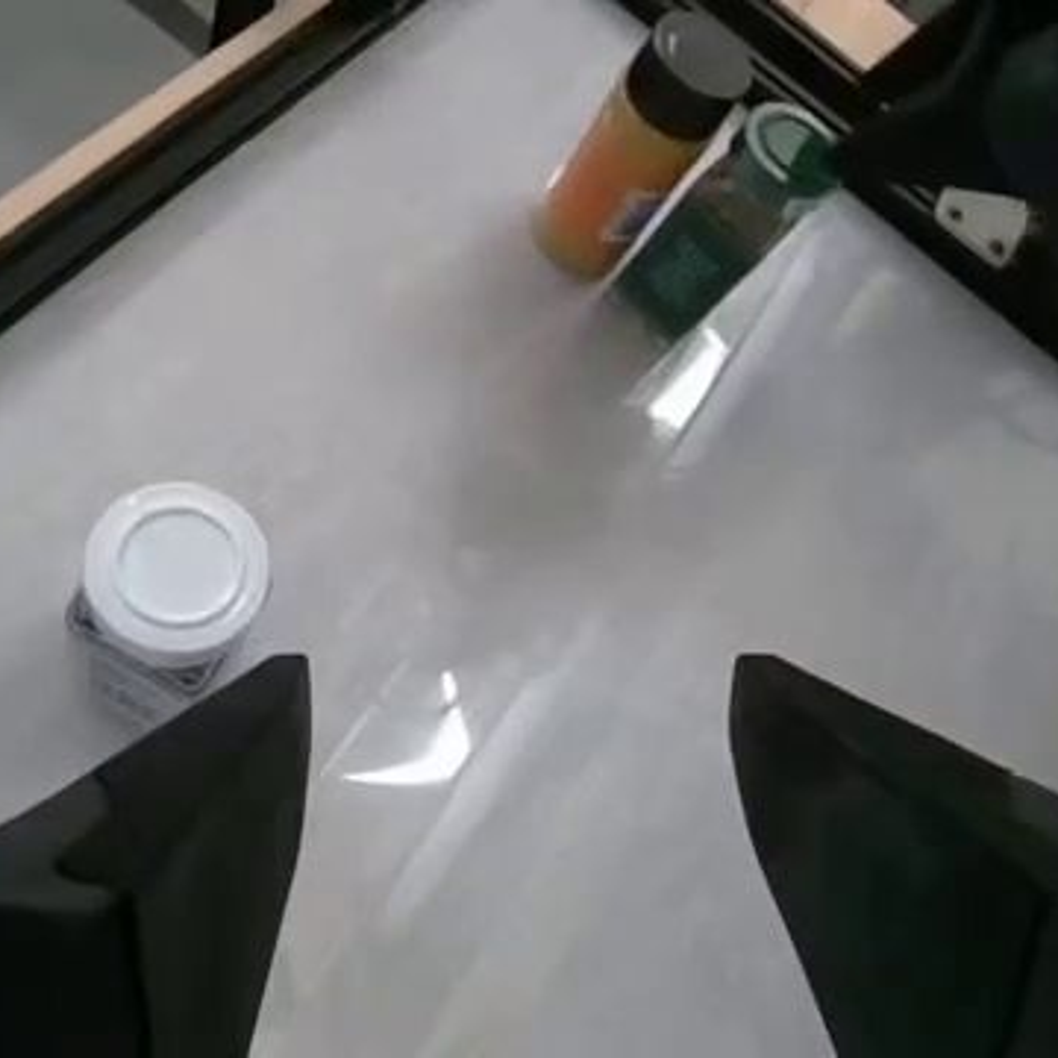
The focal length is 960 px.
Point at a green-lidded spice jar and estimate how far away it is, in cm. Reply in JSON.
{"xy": [768, 180], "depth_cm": 37.1}
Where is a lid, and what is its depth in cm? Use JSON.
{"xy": [174, 545], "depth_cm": 23.5}
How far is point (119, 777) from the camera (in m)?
0.074
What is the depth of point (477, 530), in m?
0.387
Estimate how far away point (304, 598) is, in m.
0.354
